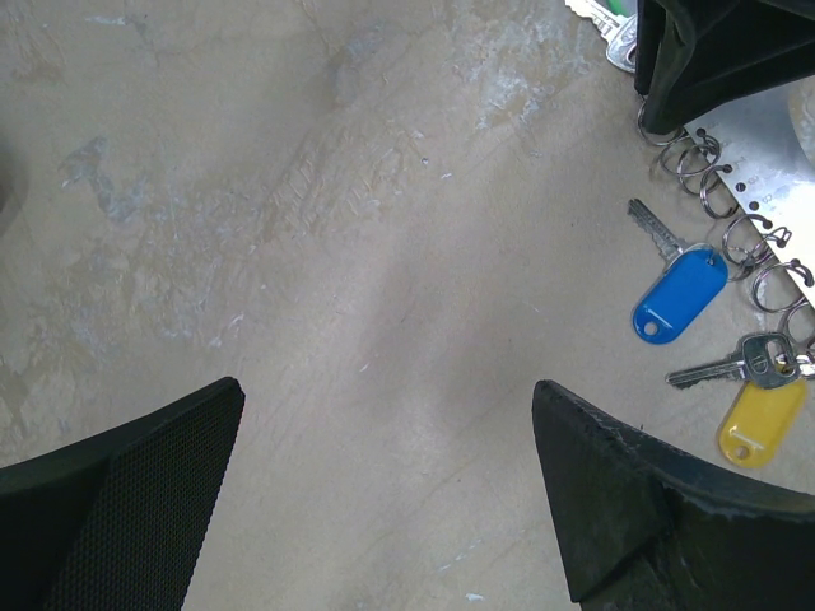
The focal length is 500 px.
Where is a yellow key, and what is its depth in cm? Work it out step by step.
Pixel: (762, 414)
Endpoints: (733, 463), (777, 388)
Size in the image = √((777 - 733)² + (463 - 388)²) = 87 px
Actual size ≈ 3.8 cm
Depth = focal length · actual size / size in the image = 500 · 3.8 / 87 = 21.8 cm
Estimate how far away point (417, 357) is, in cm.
24.7
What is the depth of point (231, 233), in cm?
26.7
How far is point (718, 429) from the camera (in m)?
0.222
